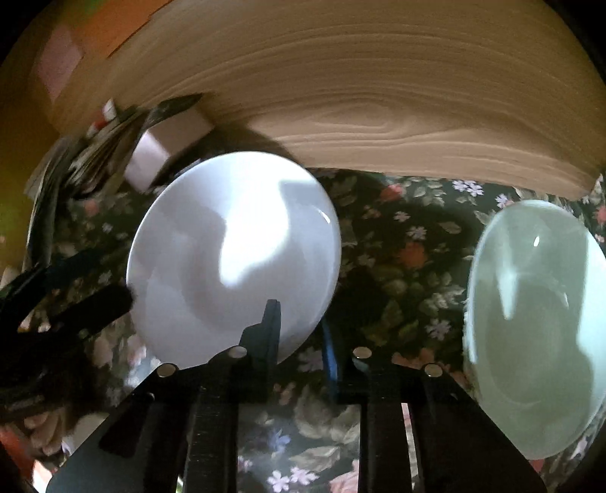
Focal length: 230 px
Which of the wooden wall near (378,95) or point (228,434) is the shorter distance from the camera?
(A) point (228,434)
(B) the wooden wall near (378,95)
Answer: A
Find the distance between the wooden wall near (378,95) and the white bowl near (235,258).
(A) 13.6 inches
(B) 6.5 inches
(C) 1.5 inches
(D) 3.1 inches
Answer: B
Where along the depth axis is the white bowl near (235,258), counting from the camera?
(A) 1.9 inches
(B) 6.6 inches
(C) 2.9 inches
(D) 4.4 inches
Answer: B
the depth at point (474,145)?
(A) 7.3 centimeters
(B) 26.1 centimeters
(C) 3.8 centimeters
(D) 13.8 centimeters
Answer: D
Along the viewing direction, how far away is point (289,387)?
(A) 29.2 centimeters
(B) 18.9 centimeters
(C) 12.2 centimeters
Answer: C
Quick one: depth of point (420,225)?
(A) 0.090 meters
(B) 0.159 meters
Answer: B
